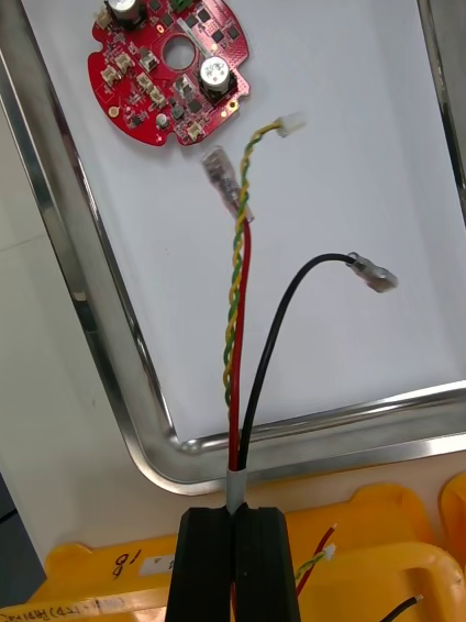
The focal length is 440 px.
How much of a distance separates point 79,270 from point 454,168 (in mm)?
226

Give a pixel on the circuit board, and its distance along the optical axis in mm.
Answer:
[145, 79], 244 mm

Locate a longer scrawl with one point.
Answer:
[44, 614]

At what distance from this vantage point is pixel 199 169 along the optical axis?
0.862ft

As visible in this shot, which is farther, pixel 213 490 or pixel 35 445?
pixel 35 445

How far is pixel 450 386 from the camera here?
268mm

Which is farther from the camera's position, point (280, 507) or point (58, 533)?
point (58, 533)

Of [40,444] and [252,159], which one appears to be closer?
[252,159]

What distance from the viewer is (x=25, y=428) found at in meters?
0.329

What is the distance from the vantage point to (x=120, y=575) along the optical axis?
295 mm

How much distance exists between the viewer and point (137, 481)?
1.057 feet

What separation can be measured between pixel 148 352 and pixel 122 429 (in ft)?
0.173

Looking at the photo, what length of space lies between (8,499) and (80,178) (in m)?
0.284

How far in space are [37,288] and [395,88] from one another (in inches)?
10.17

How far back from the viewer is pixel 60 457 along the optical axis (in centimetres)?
32.9

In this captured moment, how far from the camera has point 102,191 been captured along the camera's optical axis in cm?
27.5

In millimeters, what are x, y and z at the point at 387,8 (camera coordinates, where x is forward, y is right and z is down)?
(229, 83, -162)

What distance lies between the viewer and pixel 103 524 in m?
0.336

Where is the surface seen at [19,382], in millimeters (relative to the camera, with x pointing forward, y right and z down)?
(322, -159, 54)
